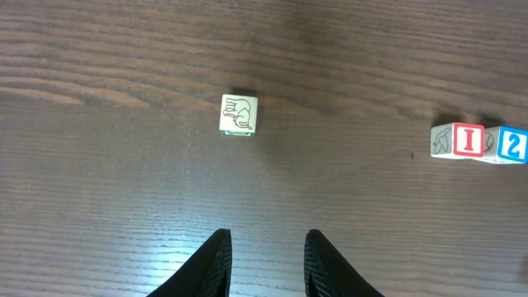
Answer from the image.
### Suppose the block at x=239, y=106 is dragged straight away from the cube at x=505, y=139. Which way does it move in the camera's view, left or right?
left

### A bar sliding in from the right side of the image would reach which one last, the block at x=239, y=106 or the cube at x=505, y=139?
the block

